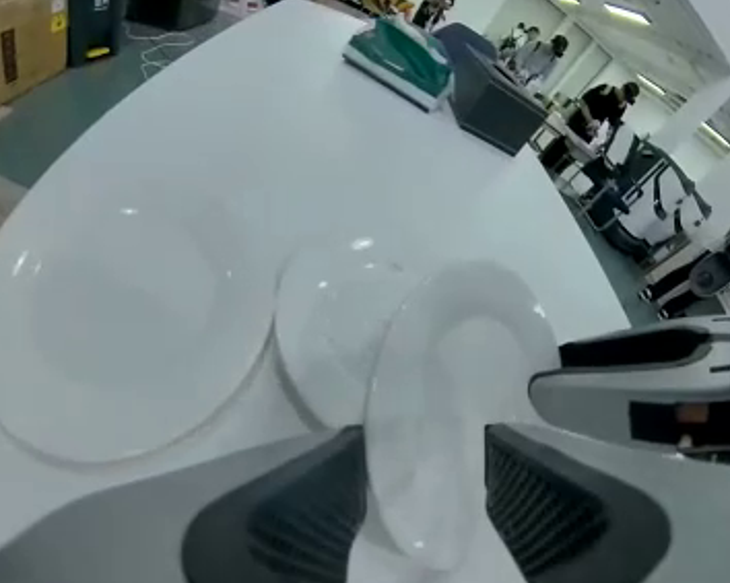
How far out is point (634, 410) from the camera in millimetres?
99

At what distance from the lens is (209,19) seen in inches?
77.16

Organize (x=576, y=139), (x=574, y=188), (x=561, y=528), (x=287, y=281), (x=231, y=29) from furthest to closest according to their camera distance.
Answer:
1. (x=574, y=188)
2. (x=576, y=139)
3. (x=231, y=29)
4. (x=287, y=281)
5. (x=561, y=528)

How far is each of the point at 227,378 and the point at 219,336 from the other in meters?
0.02

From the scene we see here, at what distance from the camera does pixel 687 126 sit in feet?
6.44

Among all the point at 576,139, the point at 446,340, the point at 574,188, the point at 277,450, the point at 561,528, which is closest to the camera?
the point at 561,528

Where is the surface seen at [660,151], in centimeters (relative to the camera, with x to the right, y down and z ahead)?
(275.6, -134.6, 197.7)

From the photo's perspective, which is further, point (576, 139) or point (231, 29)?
point (576, 139)

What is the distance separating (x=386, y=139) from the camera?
322mm

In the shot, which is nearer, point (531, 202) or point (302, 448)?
point (302, 448)

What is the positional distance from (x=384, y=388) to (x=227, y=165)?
0.622 ft

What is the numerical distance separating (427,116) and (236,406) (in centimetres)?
43.9

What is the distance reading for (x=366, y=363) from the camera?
16.4 centimetres

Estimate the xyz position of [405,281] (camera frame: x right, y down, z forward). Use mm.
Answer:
(27, -7, 210)

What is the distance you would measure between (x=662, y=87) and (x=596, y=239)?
342.4cm

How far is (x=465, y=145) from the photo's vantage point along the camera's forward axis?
1.335 ft

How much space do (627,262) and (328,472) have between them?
3.69 metres

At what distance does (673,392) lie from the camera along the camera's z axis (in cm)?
8.5

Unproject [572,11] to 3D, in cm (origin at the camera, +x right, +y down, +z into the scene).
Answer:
(345.2, -505.0, 353.3)

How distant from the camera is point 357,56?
15.45 inches

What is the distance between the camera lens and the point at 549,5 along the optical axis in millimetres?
3697

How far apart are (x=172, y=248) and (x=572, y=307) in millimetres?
349

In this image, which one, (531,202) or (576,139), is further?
(576,139)
